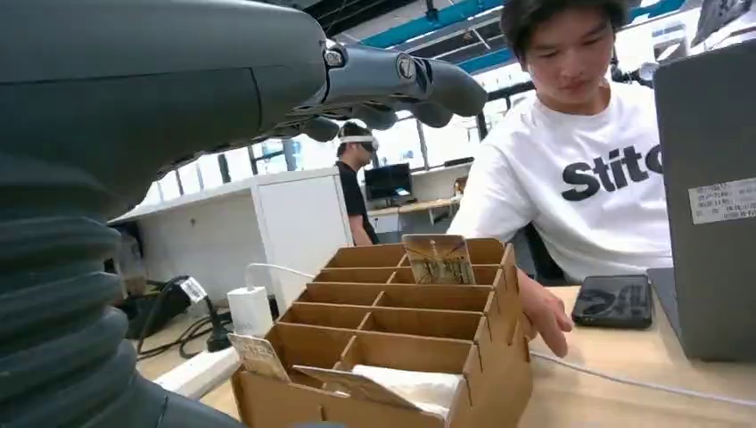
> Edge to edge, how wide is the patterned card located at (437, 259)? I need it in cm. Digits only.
5.1
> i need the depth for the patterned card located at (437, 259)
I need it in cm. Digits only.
30.3
